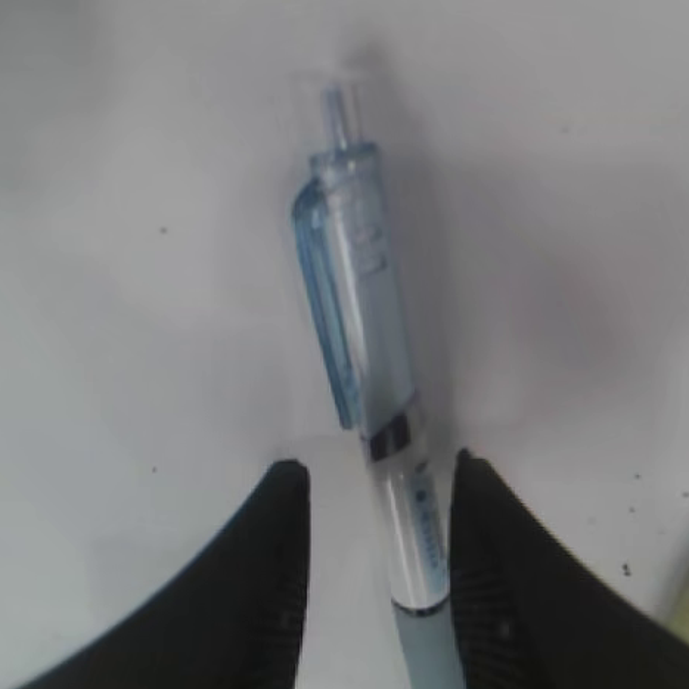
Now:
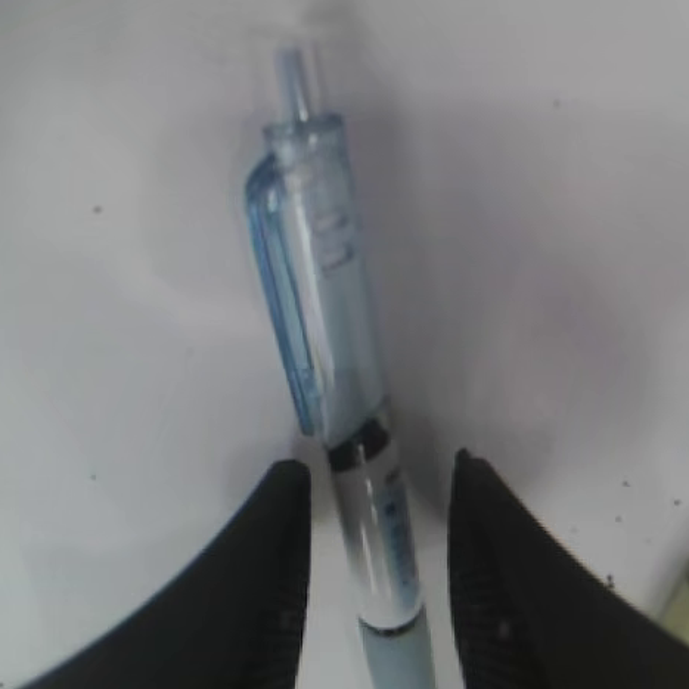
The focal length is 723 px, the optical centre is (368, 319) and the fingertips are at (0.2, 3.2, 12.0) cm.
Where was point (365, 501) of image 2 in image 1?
[397, 488]
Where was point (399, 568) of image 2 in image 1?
[429, 551]
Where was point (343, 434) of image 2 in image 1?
[376, 427]
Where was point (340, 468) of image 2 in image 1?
[376, 457]
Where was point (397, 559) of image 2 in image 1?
[427, 543]
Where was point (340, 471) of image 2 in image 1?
[376, 460]
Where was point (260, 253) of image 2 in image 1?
[305, 264]
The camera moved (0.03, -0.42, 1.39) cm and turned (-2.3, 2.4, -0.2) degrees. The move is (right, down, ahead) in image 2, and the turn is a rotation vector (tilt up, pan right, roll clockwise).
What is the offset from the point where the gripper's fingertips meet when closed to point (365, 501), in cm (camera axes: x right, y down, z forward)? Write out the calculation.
Match in image 1: (397, 488)
Lens distortion: small
With the camera's turn undone = (397, 488) rotated by (2.3, -2.4, 0.2) degrees = (366, 458)
Disparity in y = 458 - 501 = -43 px
Pixels from centre = 458 - 319 = 139 px
Depth = (focal length × move down - pixels from centre × move ahead) / disparity = (723 × (-0.42) - 139 × 1.39) / (-43) = (-303.66 - 193.21) / (-43) = -496.87 / (-43) = 11.6 cm
Right of the camera = (x - centre x) × depth / focal length = (365 - 368) × 11.6 / 723 = 0.0 cm
Down from the camera = (y - centre y) × depth / focal length = (501 - 319) × 11.6 / 723 = 2.9 cm
From the fingertips = (right, down, depth) - fingertips = (0.0, 2.9, 11.6) - (0.2, 3.2, 12.0) = (-0.2, -0.3, -0.4) cm
Would the fingertips close on that exact spot? yes
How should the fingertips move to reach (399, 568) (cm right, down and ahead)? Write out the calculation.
Match in image 1: (429, 551)
Lens distortion: small
With the camera's turn undone = (429, 551) rotated by (2.3, -2.4, 0.2) degrees = (397, 519)
Disparity in y = 519 - 568 = -49 px
Pixels from centre = 519 - 319 = 200 px
Depth = (focal length × move down - pixels from centre × move ahead) / disparity = (723 × (-0.42) - 200 × 1.39) / (-49) = (-303.66 - 278) / (-49) = -581.66 / (-49) = 11.9 cm
Right of the camera = (x - centre x) × depth / focal length = (399 - 368) × 11.9 / 723 = 0.5 cm
Down from the camera = (y - centre y) × depth / focal length = (568 - 319) × 11.9 / 723 = 4.1 cm
From the fingertips = (right, down, depth) - fingertips = (0.5, 4.1, 11.9) - (0.2, 3.2, 12.0) = (0.3, 0.9, -0.1) cm
Would the fingertips close on that exact spot? yes
